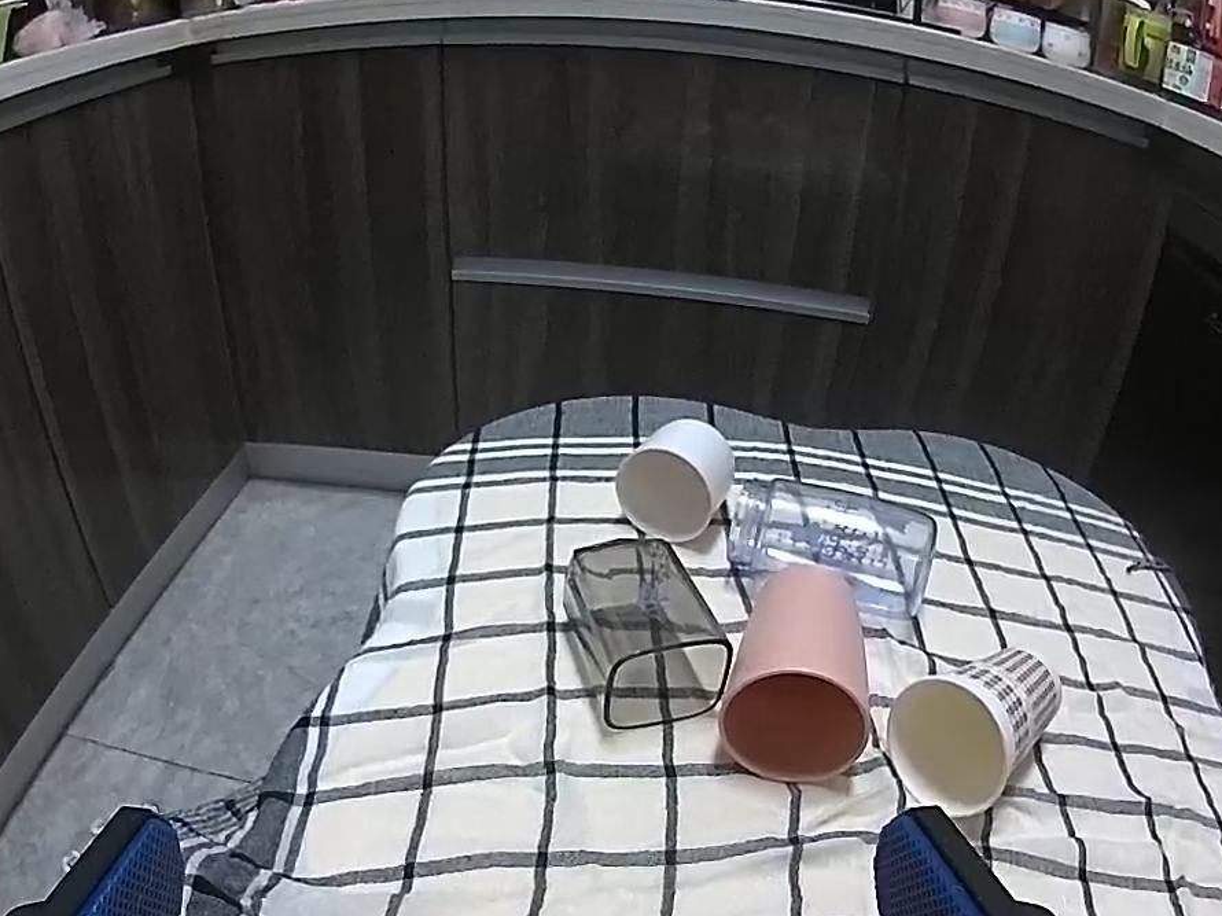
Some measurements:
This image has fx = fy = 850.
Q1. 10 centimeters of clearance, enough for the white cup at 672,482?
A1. Yes

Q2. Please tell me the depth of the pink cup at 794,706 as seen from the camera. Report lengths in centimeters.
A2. 40.3

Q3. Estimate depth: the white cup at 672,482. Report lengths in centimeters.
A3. 53.7

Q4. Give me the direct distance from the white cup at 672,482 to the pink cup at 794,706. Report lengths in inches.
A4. 7.4

